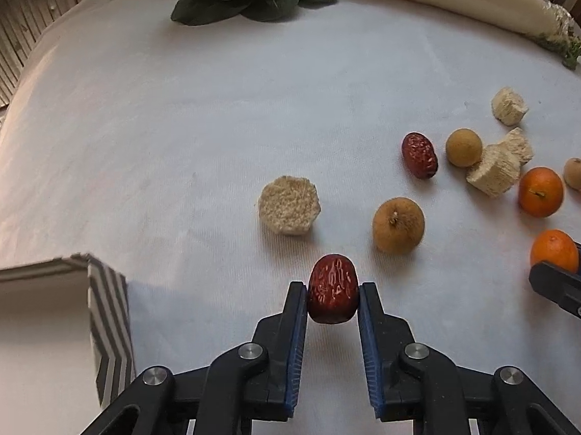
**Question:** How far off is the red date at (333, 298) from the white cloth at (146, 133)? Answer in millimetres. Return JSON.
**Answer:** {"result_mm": 156}

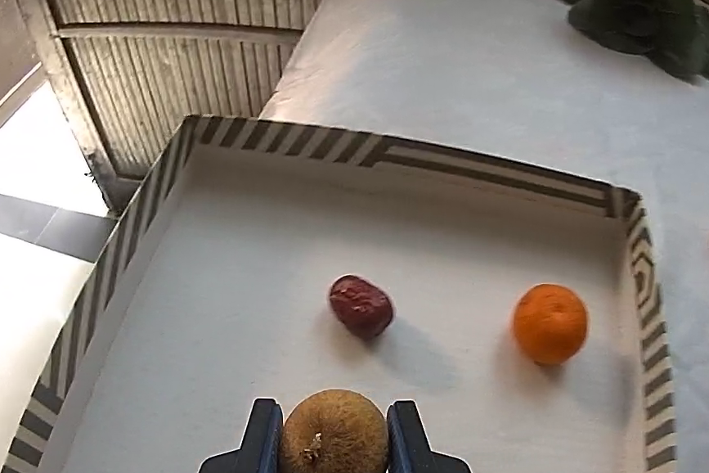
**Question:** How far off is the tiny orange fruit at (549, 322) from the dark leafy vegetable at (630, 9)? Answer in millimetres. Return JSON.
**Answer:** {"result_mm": 346}

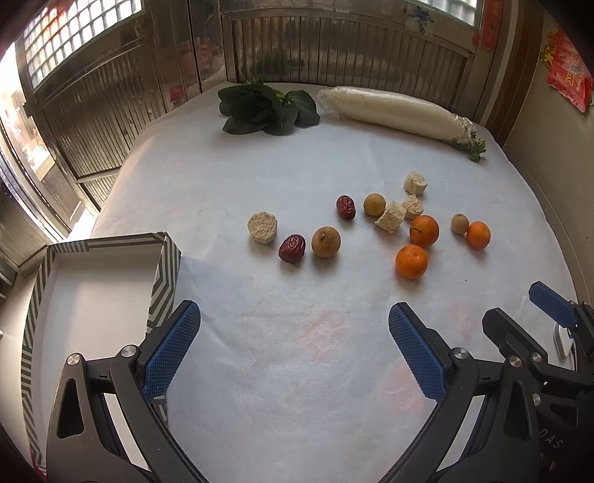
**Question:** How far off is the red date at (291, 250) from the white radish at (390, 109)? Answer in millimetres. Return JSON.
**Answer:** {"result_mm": 308}

